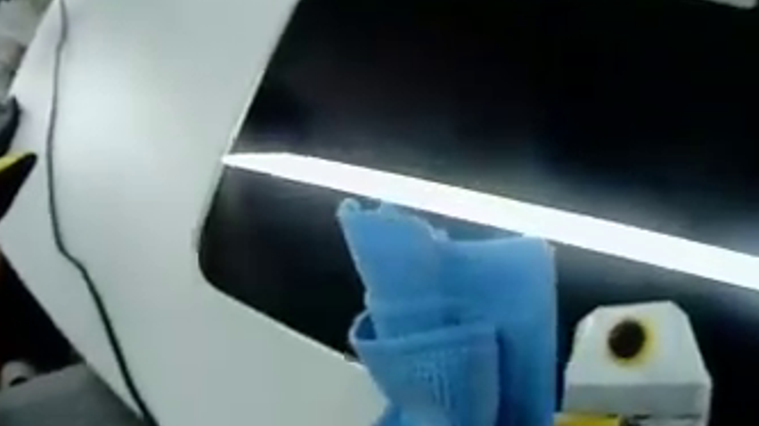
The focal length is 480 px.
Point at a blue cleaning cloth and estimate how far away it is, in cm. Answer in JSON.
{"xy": [454, 340], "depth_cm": 9.6}
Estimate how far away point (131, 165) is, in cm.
23.5
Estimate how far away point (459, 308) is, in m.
0.102
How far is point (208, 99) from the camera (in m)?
0.218
